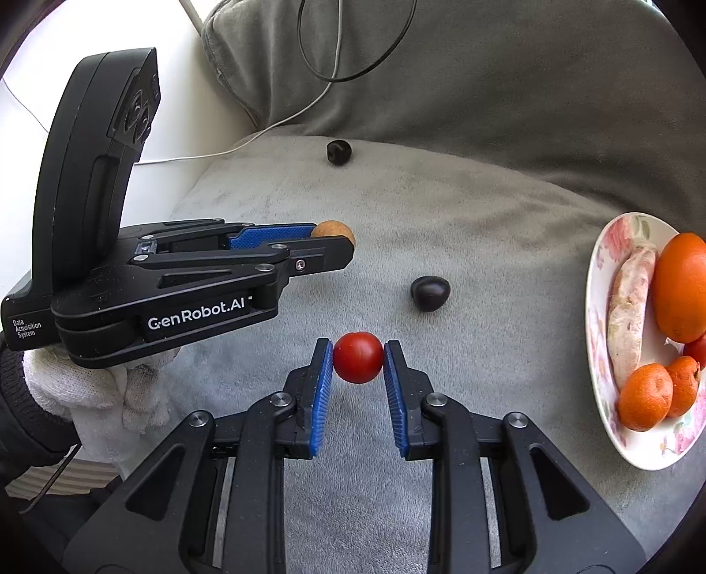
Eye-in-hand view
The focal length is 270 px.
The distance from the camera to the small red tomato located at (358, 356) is 4.4 inches.
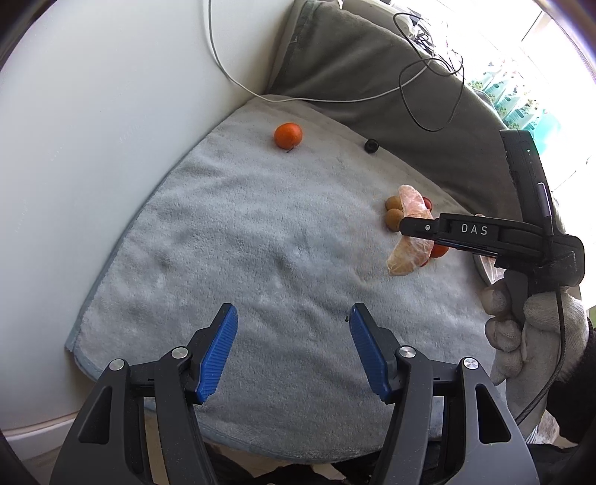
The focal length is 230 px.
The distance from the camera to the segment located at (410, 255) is 7.7 inches.
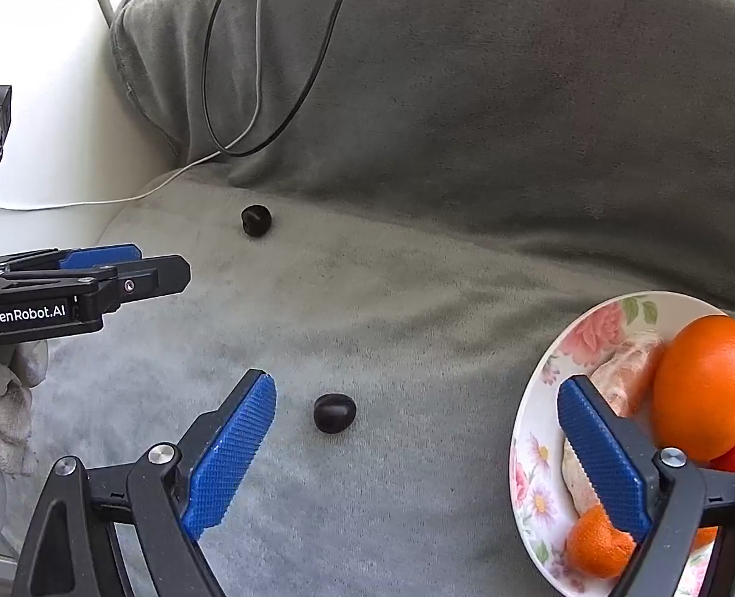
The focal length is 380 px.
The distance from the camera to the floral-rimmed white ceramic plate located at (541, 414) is 6.4 inches.
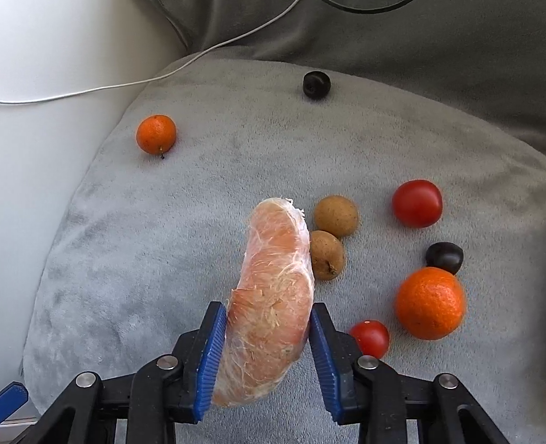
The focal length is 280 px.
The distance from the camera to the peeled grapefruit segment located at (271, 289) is 4.2 inches.
